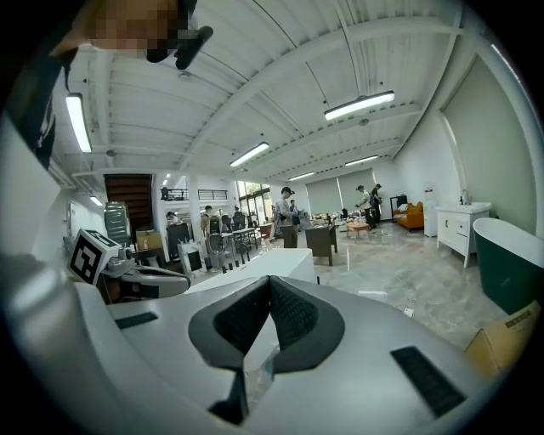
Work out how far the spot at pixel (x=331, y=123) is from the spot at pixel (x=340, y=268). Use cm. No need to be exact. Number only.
297
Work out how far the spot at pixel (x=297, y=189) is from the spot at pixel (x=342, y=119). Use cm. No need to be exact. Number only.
302
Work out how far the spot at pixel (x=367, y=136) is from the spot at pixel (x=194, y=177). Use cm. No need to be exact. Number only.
511
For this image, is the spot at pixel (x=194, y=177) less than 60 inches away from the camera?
No
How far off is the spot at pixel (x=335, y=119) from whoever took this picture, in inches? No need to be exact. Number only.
86
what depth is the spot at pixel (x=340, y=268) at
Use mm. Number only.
2035
